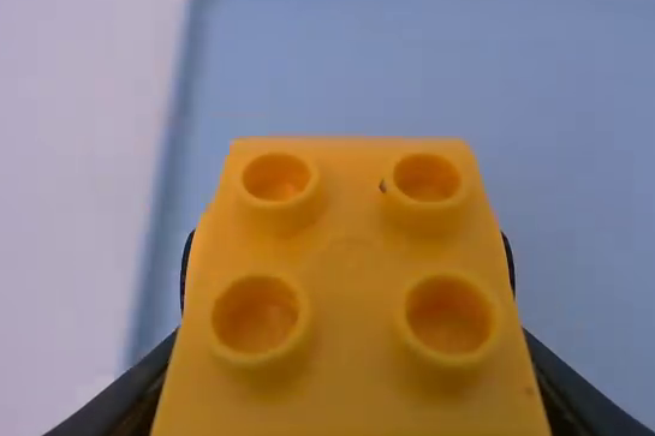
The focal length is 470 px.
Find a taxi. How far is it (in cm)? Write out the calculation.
Position in the image: (352, 236)
Edge pixels: (185, 299), (514, 299)
Size in pixels = 514 - 185 = 329 px
Real size ~ 4.5 cm
Depth = focal length * real size / size in pixels = 470 * 4.5 / 329 = 6.4 cm
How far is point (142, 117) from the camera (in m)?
0.198
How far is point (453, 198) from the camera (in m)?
0.069
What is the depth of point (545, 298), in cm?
17.4
